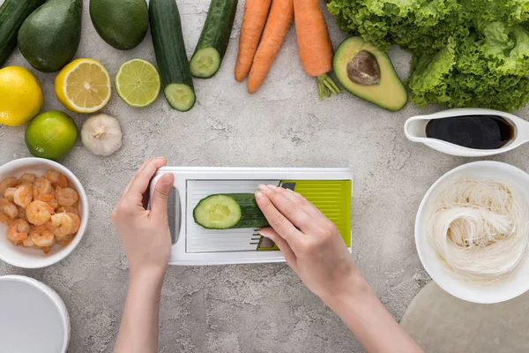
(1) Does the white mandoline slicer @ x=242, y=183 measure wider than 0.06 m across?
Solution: Yes.
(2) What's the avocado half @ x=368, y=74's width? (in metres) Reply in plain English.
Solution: 0.071 m
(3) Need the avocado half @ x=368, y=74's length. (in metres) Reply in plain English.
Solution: About 0.120 m.
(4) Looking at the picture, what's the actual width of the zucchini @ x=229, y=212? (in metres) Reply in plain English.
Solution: I'd put it at 0.043 m.
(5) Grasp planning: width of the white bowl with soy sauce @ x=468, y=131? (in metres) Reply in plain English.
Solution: I'd estimate 0.067 m.
